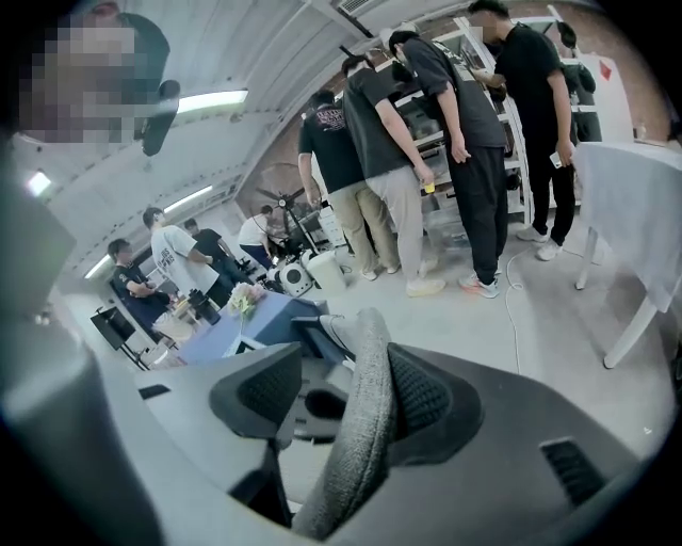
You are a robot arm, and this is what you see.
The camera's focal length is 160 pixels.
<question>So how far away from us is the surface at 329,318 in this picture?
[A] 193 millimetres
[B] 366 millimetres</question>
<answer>B</answer>
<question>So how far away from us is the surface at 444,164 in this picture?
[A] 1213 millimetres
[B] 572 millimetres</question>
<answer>A</answer>
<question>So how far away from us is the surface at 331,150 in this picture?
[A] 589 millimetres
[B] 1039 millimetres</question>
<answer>B</answer>
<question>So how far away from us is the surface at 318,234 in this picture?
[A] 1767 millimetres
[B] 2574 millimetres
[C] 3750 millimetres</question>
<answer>C</answer>
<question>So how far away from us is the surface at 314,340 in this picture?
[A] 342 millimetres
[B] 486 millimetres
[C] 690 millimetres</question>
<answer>B</answer>
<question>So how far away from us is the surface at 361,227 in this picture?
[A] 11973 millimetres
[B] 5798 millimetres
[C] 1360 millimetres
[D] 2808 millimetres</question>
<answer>C</answer>
